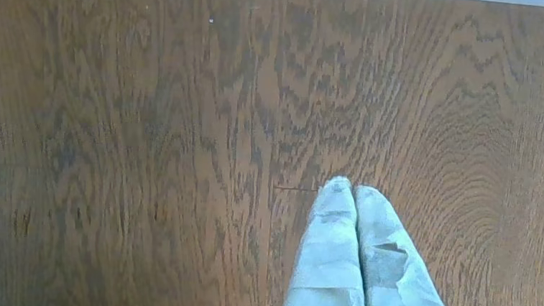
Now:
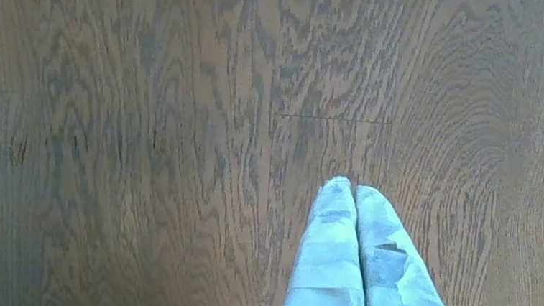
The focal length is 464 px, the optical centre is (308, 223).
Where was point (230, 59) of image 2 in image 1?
[230, 135]
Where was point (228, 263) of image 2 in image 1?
out of view
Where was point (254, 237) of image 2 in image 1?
[254, 305]
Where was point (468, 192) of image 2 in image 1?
[463, 262]
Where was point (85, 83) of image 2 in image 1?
[88, 157]
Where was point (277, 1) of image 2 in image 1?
[276, 78]
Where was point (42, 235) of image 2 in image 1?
[45, 303]
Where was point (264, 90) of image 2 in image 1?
[263, 165]
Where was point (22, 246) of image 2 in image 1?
out of view
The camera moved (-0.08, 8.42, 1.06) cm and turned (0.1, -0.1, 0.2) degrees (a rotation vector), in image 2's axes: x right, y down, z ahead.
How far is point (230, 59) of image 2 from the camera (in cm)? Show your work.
Same point in image 1: (230, 135)
Lens distortion: small
Without the rotation = (230, 135) rotated by (-0.1, 0.1, -0.2) degrees = (231, 136)
Parallax in y = 136 - 59 = 77 px
Pixels from centre = 136 - 223 = -87 px
Depth = (focal length * move down - pixels from centre * move ahead) / parallax = (464 * 8.42 - (-87) * 1.06) / 77 = (3906.88 - (-92.22)) / 77 = 3999.1 / 77 = 51.9 cm
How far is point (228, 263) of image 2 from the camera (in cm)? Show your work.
Same point in image 1: out of view, so can't triangulate
Depth ~ 56.1 cm
